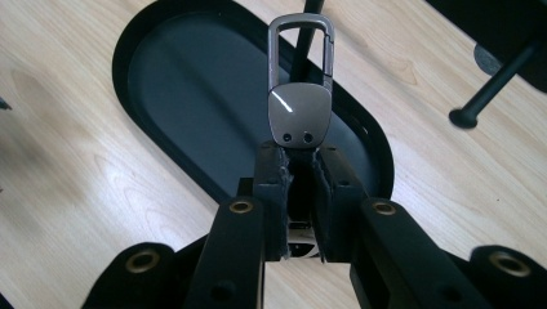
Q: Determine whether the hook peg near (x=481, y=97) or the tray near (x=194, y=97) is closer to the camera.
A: The hook peg is nearer the lens.
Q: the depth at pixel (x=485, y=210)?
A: It's about 27.9 centimetres away.
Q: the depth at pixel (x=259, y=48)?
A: 29.5 centimetres or so.
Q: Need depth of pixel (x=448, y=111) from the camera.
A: That's 29.5 centimetres.
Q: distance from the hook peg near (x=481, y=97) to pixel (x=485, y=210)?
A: It's about 25.0 centimetres.
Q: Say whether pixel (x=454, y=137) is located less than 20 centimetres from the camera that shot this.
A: nope
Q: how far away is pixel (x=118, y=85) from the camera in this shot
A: Around 26.5 centimetres.
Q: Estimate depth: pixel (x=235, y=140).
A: About 27.9 centimetres.
